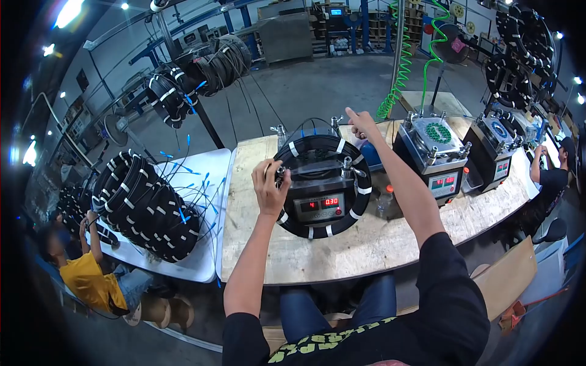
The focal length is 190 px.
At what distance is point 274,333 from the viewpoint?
21.05 inches

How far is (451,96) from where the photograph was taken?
2122 millimetres

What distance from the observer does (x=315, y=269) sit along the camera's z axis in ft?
1.926

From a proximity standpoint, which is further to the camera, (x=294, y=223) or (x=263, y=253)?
(x=294, y=223)

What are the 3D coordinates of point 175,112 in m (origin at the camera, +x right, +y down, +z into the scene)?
(-0.562, -0.251, 0.636)

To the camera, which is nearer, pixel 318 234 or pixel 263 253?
pixel 263 253

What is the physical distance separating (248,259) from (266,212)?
5.48 inches

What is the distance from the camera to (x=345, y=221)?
549mm

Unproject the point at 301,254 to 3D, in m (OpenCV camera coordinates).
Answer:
(-0.015, 0.300, 0.623)

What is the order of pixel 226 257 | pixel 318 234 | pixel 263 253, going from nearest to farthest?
pixel 263 253 → pixel 318 234 → pixel 226 257

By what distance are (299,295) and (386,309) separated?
0.339 m

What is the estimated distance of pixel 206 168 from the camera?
3.184ft

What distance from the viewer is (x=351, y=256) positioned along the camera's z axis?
592 mm

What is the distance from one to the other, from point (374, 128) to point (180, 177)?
1.030 m

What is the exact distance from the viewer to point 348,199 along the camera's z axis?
605 mm

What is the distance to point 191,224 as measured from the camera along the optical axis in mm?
668

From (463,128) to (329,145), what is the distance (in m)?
1.030

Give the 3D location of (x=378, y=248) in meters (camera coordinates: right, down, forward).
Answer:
(0.263, 0.280, 0.594)

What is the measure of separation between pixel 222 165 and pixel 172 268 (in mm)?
613

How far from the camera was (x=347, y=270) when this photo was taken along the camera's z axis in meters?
0.566

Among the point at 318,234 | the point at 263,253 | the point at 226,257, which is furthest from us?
the point at 226,257

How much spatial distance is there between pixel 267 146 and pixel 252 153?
93 mm
